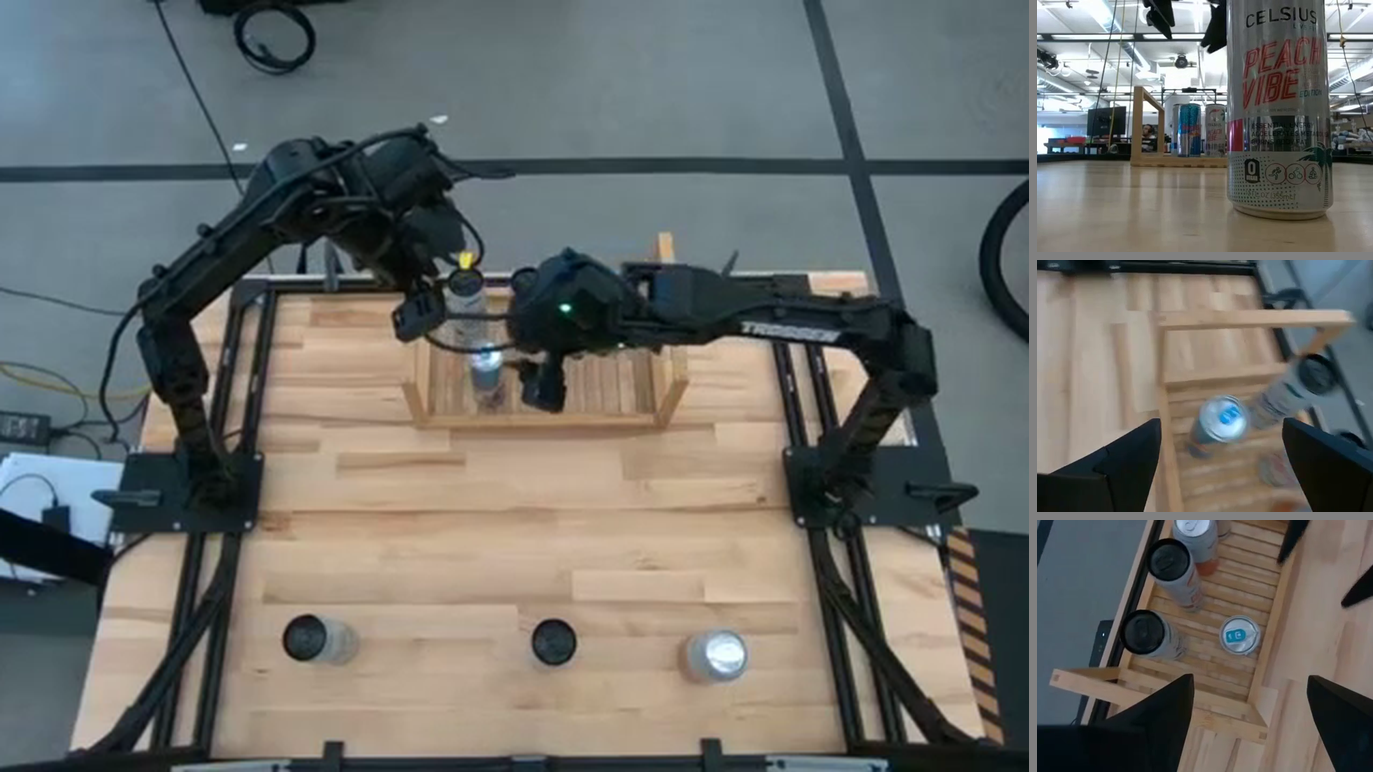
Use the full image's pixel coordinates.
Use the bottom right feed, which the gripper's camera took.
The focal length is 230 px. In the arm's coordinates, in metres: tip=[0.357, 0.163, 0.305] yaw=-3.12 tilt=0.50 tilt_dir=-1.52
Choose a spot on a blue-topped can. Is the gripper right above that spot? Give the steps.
Blue-topped can: pixel (1240, 635)
Spot straight below the gripper: (1246, 684)
Offset right in the picture: about -0.009 m
Offset up in the picture: about 0.062 m
Picture right, in the arm's axes = (cos(yaw), sin(yaw)) = (cos(-3.12), sin(-3.12)) = (-1.000, -0.022)
Picture up, in the arm's axes = (-sin(yaw), cos(yaw)) = (0.022, -1.000)
Move = offset right * picture right + offset up * picture up = -0.009 * (-1.000, -0.022) + 0.062 * (0.022, -1.000) = (0.010, -0.062) m
Target = tip + move = (0.357, 0.163) + (0.010, -0.062) = (0.367, 0.101) m
Distance to move = sqrt(0.010^2 + (-0.062)^2) = 0.063 m
Lined up (within 0.02 m)? 0.063 >= 0.02, so no
